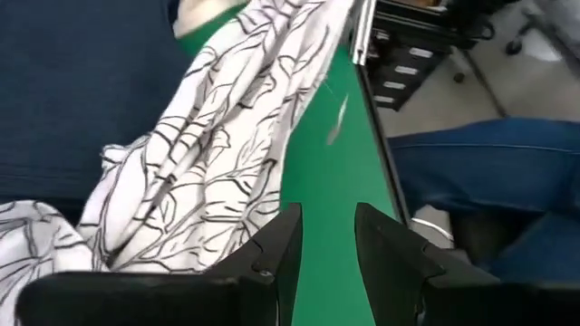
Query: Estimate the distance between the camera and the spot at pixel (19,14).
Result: 21.2 centimetres.
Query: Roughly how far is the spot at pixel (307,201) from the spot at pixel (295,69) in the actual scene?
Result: 13.9 centimetres.
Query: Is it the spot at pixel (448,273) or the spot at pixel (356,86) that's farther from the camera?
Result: The spot at pixel (356,86).
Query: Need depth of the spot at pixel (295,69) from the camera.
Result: 20.6 centimetres.
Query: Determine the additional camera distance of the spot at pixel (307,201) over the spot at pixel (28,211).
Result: 13.3 centimetres.
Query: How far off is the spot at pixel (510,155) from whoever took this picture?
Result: 54.5 centimetres.
